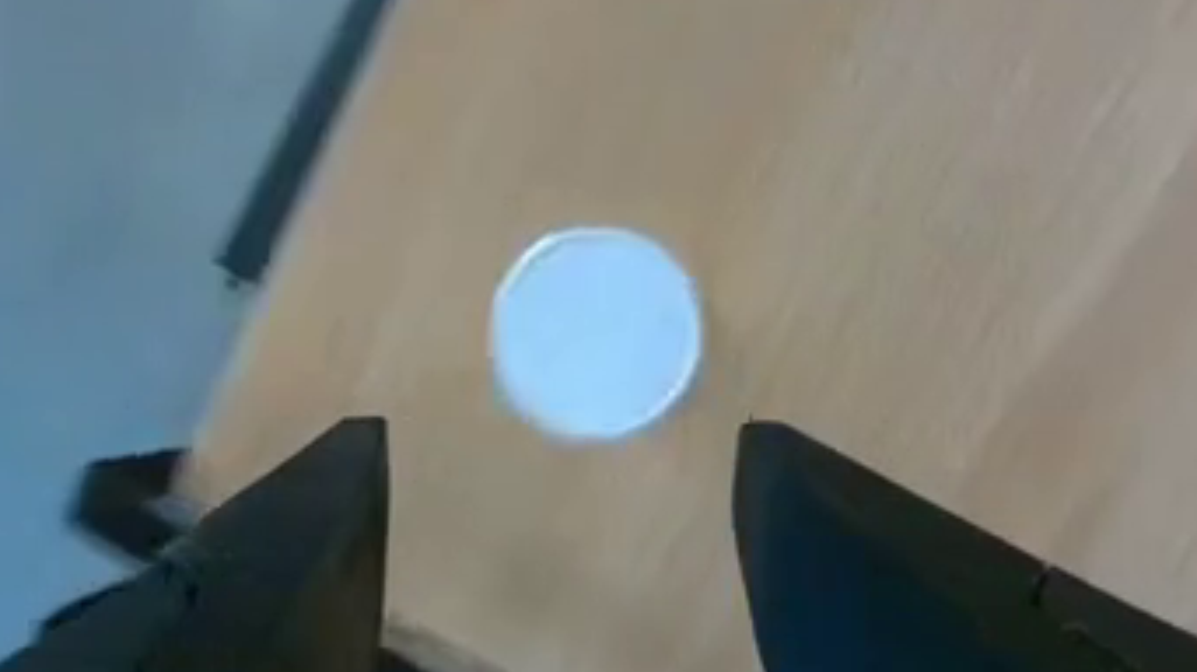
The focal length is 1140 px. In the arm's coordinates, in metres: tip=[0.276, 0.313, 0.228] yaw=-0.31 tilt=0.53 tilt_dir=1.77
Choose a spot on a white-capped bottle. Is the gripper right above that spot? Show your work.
White-capped bottle: pixel (600, 327)
Spot straight below the gripper: (683, 446)
Error right in the image ≈ -0.014 m
Error up in the image ≈ 0.020 m
Image right, in the arm's axes = (cos(yaw), sin(yaw)) = (cos(-0.31), sin(-0.31)) = (0.952, -0.305)
Image up, in the arm's axes = (-sin(yaw), cos(yaw)) = (0.305, 0.952)
Move = error right · image right + error up · image up = -0.014 · (0.952, -0.305) + 0.020 · (0.305, 0.952) = (-0.007, 0.023) m
New position = tip + move = (0.276, 0.313) + (-0.007, 0.023) = (0.269, 0.336) m
Distance to move = √((-0.007)² + 0.023²) = 0.024 m
Lined up (within 0.02 m)? 0.024 ≥ 0.02, so no
